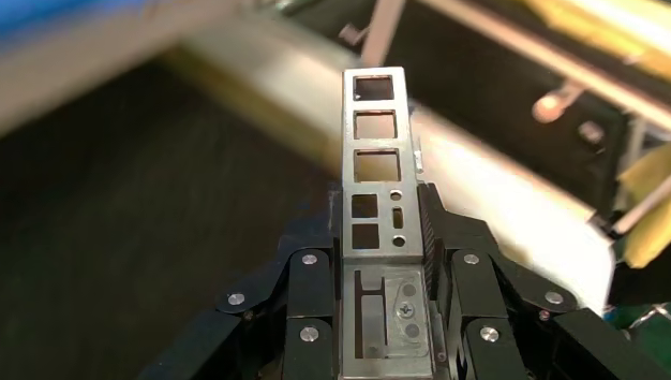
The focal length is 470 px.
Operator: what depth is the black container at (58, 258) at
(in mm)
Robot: About 335 mm
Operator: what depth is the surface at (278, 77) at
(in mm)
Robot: About 511 mm
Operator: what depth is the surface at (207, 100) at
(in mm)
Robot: About 459 mm
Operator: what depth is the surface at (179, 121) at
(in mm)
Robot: About 437 mm
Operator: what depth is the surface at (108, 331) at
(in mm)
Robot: About 314 mm
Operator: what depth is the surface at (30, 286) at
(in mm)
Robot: About 320 mm
